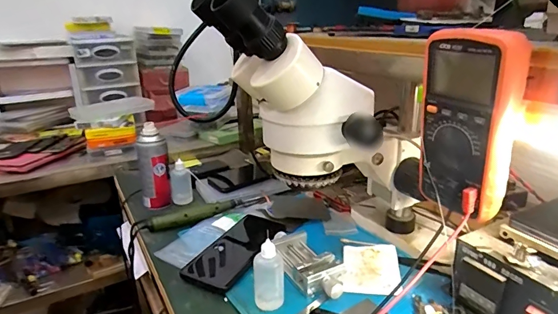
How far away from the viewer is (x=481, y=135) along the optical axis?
13.68 inches

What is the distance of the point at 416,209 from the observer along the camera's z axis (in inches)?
22.89

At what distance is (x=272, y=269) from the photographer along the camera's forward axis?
44.5 cm

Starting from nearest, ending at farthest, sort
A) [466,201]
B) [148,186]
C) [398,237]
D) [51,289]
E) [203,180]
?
[466,201] → [398,237] → [148,186] → [203,180] → [51,289]

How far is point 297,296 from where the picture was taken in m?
0.47

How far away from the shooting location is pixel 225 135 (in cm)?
97.3

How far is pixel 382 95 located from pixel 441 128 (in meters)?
0.48

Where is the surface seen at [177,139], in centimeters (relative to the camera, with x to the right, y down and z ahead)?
(-25.9, -4.5, 100.6)

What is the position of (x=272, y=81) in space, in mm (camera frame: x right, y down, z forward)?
(-6, -72, 371)

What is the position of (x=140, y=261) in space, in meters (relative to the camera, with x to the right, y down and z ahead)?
(-0.244, 0.185, 0.698)

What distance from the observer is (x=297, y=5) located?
75.3cm

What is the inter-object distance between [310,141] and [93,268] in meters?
0.74

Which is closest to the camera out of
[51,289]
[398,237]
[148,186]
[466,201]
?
[466,201]

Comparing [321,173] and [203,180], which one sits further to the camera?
[203,180]

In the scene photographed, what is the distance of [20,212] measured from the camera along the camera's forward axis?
1160 millimetres

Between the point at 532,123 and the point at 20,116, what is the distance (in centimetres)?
114.2

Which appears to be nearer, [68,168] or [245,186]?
[245,186]

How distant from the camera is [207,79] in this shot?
135.2 cm

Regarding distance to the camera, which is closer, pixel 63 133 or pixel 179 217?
pixel 179 217

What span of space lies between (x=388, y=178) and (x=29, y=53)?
1.00 metres

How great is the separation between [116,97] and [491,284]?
0.96 meters

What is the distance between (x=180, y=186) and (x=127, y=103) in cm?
35.4

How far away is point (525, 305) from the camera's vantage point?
0.38 meters
